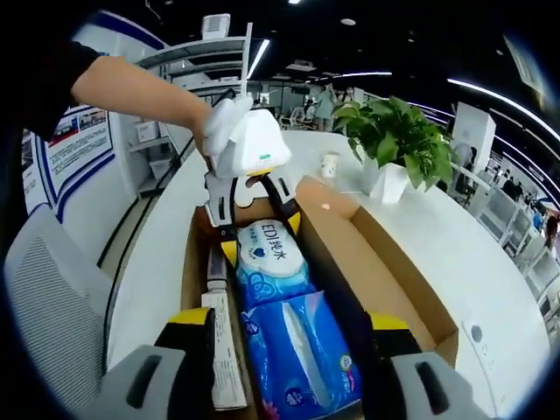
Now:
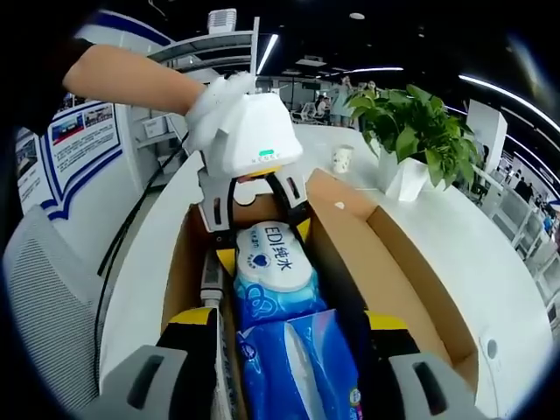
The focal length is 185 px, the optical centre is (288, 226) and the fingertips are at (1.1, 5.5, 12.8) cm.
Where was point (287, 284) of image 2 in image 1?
[283, 271]
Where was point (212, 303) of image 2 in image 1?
[217, 291]
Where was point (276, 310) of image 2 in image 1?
[274, 292]
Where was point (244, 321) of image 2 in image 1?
[248, 303]
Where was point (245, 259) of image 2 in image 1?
[246, 252]
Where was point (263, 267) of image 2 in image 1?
[262, 257]
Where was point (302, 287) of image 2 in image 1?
[295, 273]
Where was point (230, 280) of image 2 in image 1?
[233, 270]
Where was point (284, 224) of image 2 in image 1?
[278, 222]
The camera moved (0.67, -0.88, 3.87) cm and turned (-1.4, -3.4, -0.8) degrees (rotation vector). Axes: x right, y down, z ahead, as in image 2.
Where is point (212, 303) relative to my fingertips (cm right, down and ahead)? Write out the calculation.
In image 1: (217, 291)
Lens distortion: too large to triangulate
Depth by eye ≈ 18.0 cm
Right of the camera ≈ -8.4 cm
Down from the camera ≈ 8.5 cm
From the fingertips = (right, down, depth) − fingertips = (-8.4, 8.5, 18.0) − (1.1, 5.5, 12.8) = (-9.5, 3.0, 5.2) cm
Between the fingers? no
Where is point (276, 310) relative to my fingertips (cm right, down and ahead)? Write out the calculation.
In image 1: (274, 292)
Lens distortion: too large to triangulate
Depth by eye ≈ 15.5 cm
Right of the camera ≈ -1.1 cm
Down from the camera ≈ 7.6 cm
From the fingertips = (right, down, depth) − fingertips = (-1.1, 7.6, 15.5) − (1.1, 5.5, 12.8) = (-2.2, 2.1, 2.7) cm
Between the fingers? no
